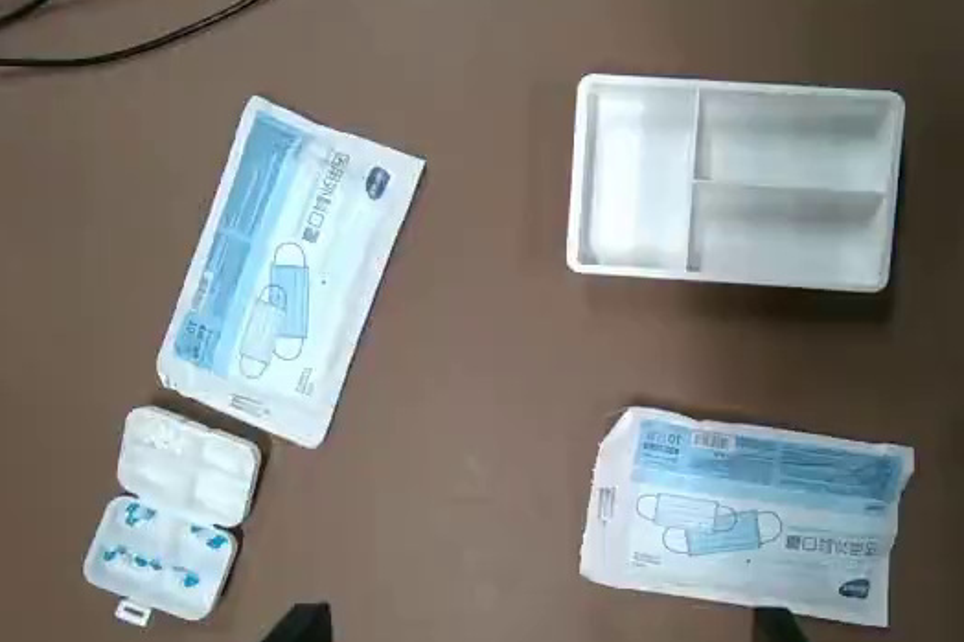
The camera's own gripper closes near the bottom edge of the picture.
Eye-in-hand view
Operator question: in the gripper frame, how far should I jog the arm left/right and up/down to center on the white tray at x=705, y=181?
right by 93 millimeters; up by 156 millimeters
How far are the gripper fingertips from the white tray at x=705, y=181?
about 449 millimeters
